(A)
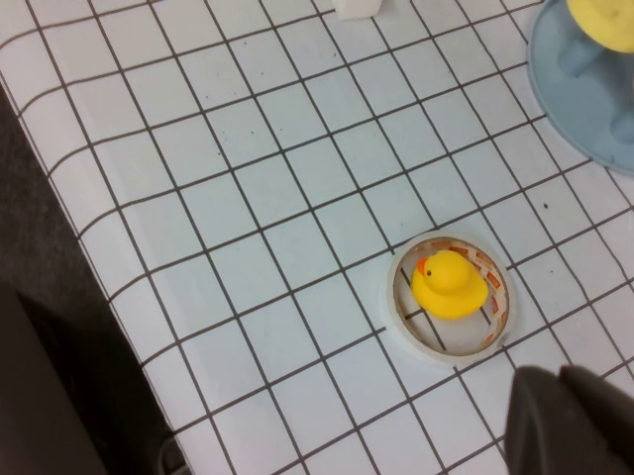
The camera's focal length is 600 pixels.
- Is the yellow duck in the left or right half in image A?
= right
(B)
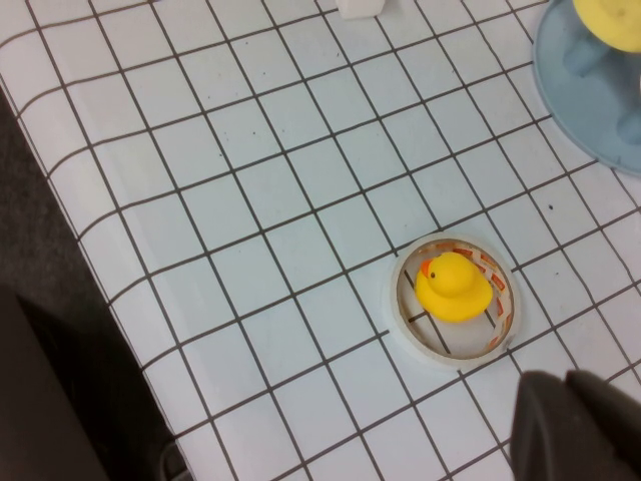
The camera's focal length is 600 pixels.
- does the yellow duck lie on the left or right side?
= right
